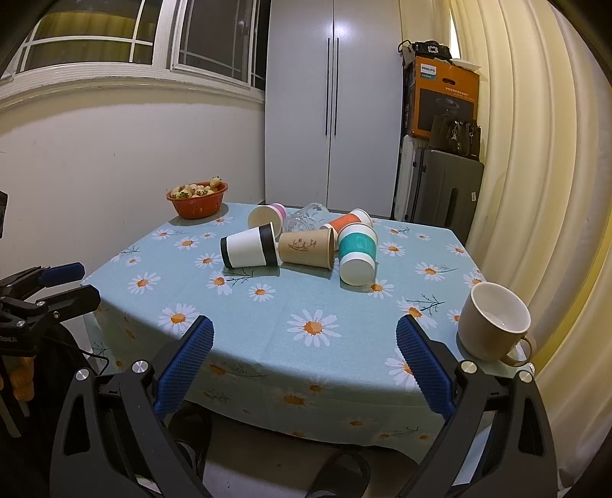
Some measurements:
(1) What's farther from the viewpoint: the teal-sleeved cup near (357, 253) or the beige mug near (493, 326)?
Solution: teal-sleeved cup
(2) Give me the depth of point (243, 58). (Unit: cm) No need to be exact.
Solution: 115
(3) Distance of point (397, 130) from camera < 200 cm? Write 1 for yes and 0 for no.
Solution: 1
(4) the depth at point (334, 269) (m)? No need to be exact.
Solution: 0.41
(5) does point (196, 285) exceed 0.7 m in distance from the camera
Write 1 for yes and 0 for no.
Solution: 0
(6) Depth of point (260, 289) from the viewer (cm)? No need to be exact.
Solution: 35
